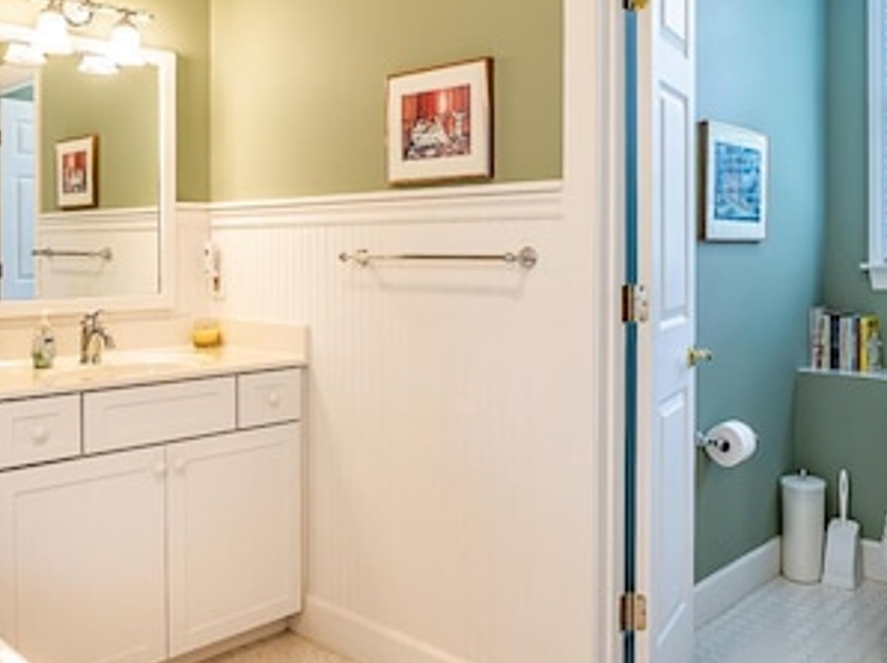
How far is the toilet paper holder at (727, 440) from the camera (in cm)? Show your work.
Edge pixels: (697, 443), (757, 443)
Real span ≈ 18.9 cm
Span in pixels = 757 - 697 = 60 px
Focal length ≈ 900 px
Depth = focal length · real span / span in pixels = 900 · 18.9 / 60 = 283.5 cm
